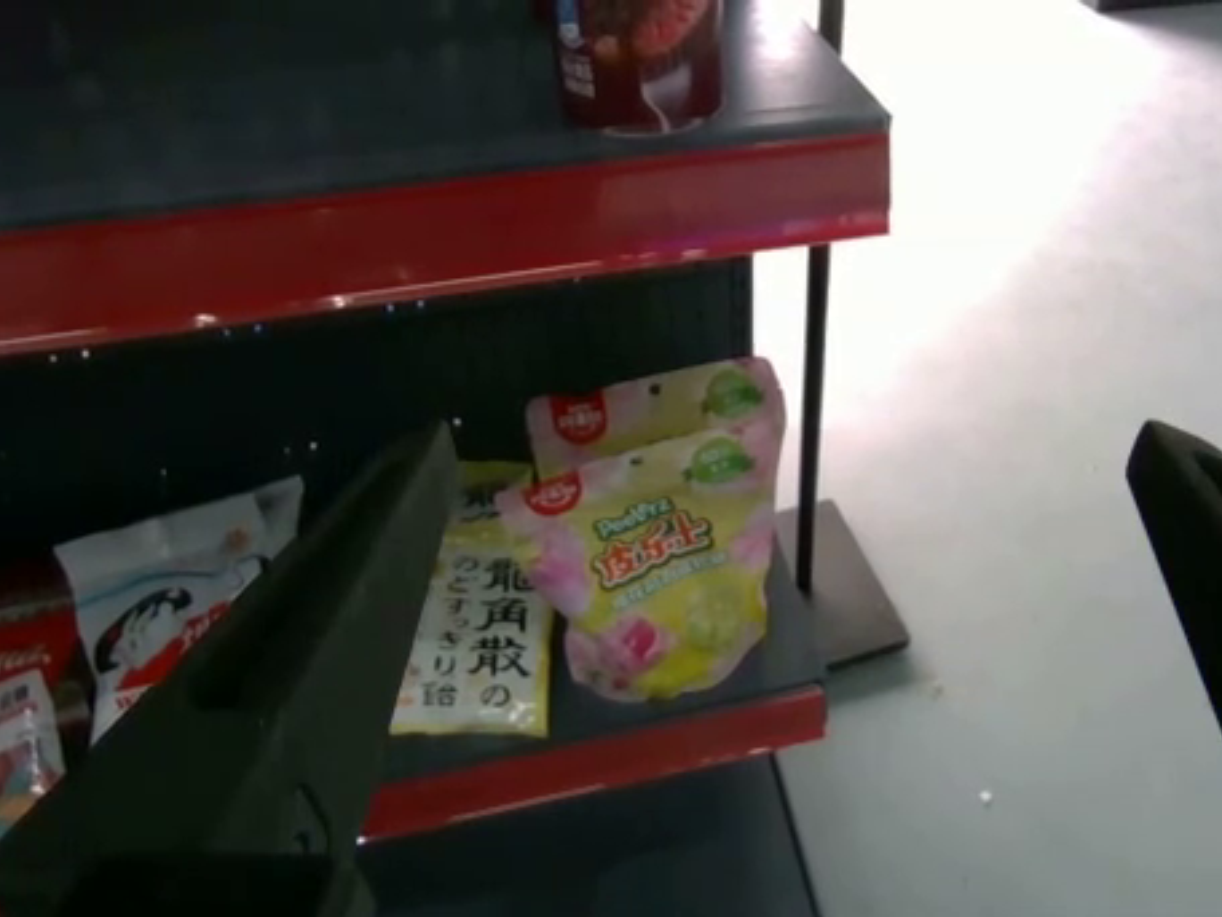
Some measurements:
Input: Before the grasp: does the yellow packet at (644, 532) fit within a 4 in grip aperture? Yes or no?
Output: no
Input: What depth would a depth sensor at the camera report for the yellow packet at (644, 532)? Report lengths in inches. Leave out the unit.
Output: 22.9
